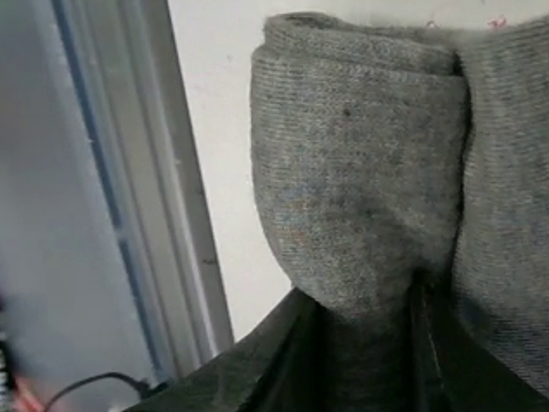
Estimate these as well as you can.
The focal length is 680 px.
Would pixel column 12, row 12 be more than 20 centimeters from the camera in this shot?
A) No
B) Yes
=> B)
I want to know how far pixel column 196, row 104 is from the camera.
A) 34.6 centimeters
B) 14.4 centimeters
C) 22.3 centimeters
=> C)
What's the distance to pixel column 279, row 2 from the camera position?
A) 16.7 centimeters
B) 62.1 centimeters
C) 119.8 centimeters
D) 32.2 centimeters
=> A)
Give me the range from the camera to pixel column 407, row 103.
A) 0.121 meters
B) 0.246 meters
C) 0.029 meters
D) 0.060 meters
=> A)
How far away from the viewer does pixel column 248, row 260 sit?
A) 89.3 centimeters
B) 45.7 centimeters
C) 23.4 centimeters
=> C)
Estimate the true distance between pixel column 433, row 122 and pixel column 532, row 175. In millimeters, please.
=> 20 millimeters
